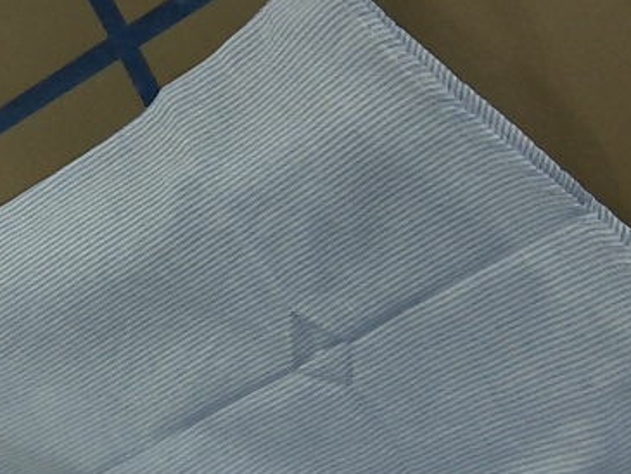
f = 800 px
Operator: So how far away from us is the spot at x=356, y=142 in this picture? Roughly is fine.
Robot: approximately 0.30 meters
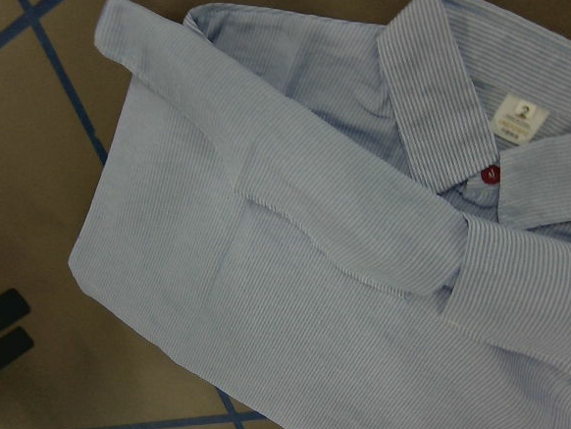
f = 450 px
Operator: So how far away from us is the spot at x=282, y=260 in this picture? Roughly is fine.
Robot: approximately 0.33 meters
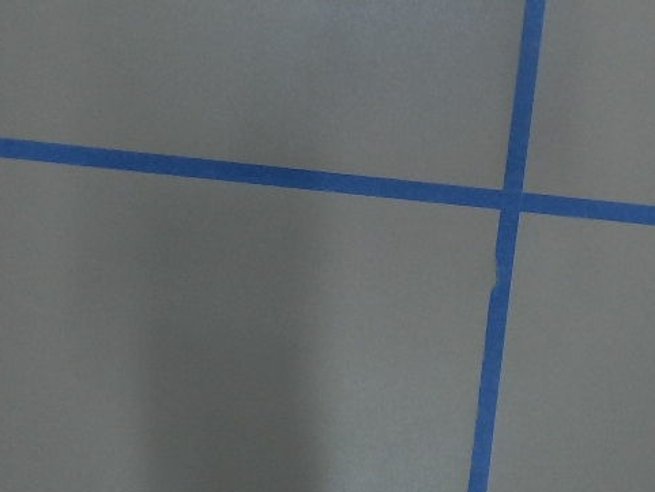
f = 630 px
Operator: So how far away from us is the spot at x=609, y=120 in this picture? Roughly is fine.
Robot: approximately 0.31 meters
